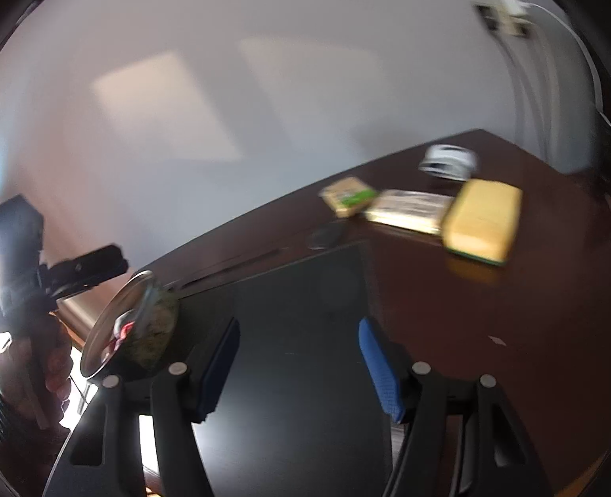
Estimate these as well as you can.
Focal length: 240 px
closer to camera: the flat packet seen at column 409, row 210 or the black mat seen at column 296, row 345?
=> the black mat
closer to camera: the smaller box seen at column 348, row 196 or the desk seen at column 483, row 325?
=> the desk
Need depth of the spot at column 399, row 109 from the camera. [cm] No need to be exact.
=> 41 centimetres.
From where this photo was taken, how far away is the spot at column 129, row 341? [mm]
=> Maybe 251 millimetres.
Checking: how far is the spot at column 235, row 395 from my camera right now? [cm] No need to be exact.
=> Roughly 20 centimetres.
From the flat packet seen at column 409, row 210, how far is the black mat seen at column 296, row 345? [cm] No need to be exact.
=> Roughly 19 centimetres in a straight line.
